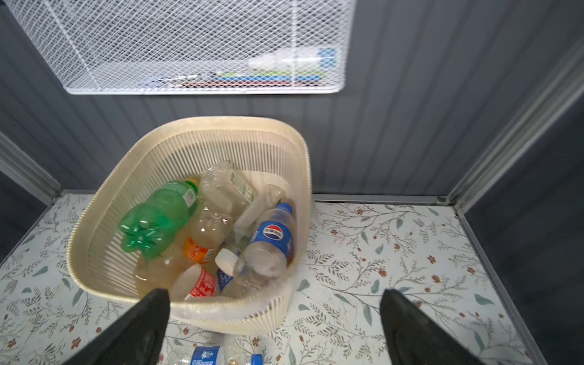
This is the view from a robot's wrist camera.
Operator: Which has the larger depth value, pixel (60, 297) or pixel (453, 213)?
Robot: pixel (453, 213)
Operator: Which has the larger depth value, pixel (315, 139) or pixel (116, 29)?
Robot: pixel (315, 139)
Operator: Which has the larger depth value, pixel (106, 137) or pixel (455, 75)?
Robot: pixel (106, 137)
Operator: What distance is pixel (331, 299) from the camera at? I need it in millimetres.
Robot: 453
Operator: Pixel (331, 299) to pixel (453, 213), how far? I need it in millimetres.
Robot: 383
